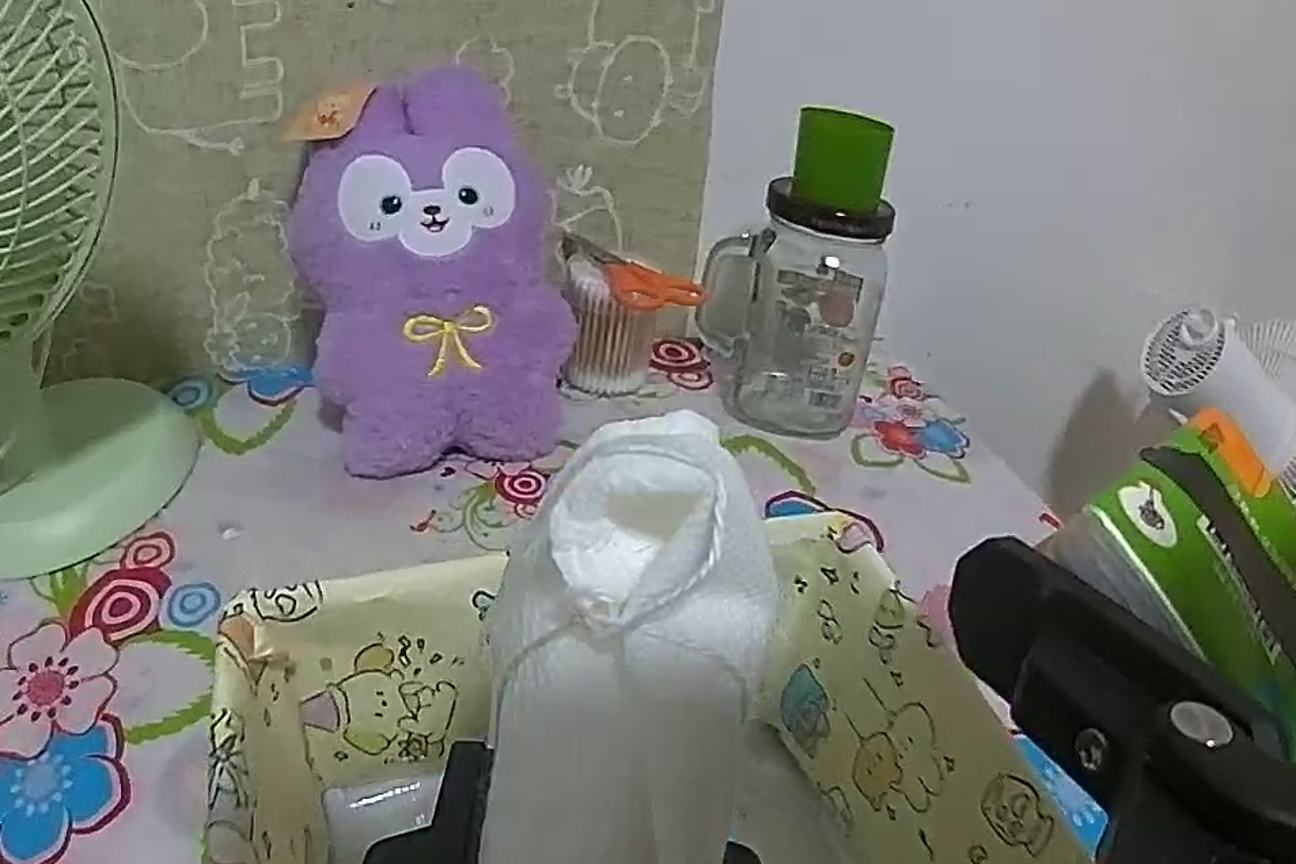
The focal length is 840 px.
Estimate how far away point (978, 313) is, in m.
0.615
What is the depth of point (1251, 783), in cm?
5.2
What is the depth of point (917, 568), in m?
0.390
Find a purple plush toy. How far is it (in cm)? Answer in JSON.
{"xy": [424, 212], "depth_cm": 38.8}
